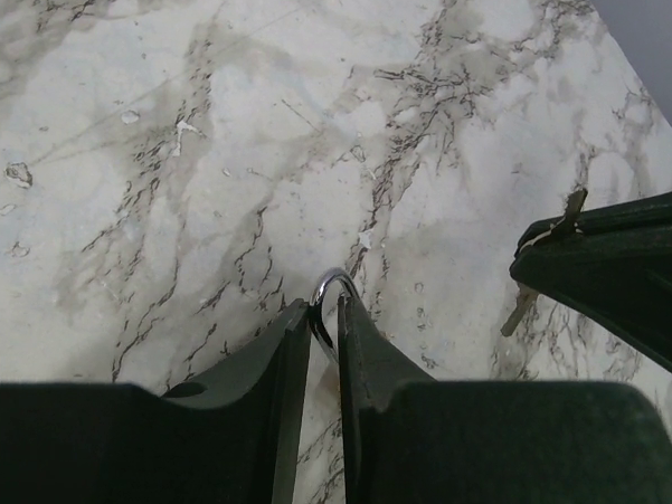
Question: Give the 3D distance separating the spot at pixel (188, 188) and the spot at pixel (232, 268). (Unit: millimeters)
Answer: 35 millimeters

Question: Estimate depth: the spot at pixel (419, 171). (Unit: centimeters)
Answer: 23 centimeters

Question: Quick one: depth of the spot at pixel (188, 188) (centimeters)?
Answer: 17 centimeters

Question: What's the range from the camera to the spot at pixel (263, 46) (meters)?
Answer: 0.20 meters

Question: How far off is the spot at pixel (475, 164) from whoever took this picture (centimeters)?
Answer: 26 centimeters

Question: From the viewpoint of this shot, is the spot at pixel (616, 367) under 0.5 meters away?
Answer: yes

